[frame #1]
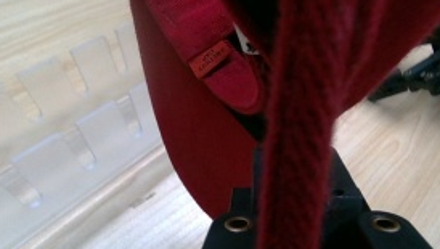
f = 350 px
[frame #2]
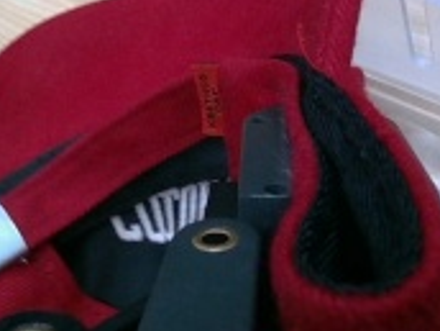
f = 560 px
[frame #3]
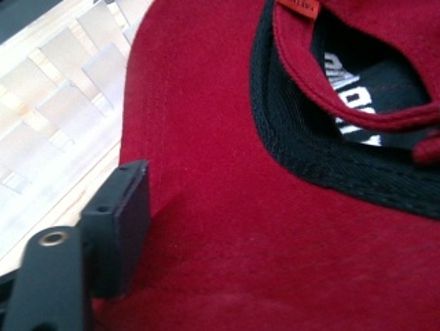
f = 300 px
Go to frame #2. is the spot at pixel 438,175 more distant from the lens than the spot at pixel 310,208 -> Yep
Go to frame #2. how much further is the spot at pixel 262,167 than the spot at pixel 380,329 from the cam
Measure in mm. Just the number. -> 31
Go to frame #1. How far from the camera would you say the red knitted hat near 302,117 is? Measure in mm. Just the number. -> 53
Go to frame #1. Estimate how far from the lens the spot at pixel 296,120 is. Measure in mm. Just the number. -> 53
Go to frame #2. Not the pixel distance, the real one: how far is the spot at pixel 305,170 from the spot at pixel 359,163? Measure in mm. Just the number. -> 8
